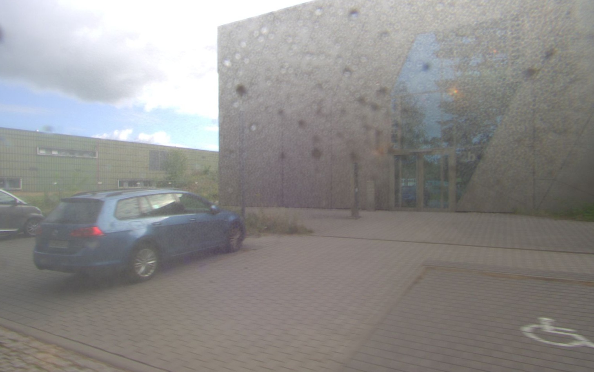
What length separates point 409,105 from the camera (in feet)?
133

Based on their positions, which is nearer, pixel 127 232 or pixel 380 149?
pixel 127 232

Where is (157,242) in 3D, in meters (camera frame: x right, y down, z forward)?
(-2.46, 0.96, 6.70)

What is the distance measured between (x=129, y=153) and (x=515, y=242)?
80.4 metres

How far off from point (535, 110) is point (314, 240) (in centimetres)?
1062

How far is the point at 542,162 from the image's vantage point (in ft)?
48.1

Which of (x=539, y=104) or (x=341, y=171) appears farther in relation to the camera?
(x=341, y=171)

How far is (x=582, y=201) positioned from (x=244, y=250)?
41.3ft

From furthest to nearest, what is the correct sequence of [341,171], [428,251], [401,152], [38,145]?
[38,145], [341,171], [401,152], [428,251]

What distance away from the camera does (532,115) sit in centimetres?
1478

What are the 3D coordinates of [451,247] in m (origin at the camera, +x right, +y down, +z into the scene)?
(3.48, 1.32, 8.80)

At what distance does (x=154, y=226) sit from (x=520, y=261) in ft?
22.0

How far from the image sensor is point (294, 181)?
19.6m

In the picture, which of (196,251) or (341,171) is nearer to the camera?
(196,251)

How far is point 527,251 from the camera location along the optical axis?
26.9 feet

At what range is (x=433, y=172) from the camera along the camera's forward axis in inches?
647

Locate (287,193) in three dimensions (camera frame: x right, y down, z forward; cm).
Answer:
(-52, 39, 1988)

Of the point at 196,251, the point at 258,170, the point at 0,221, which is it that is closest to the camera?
the point at 196,251

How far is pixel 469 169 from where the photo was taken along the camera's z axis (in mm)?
15838

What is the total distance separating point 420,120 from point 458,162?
27757mm

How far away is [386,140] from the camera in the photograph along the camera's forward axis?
1741 centimetres

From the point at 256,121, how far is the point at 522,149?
1239cm

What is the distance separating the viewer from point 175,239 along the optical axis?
272 inches
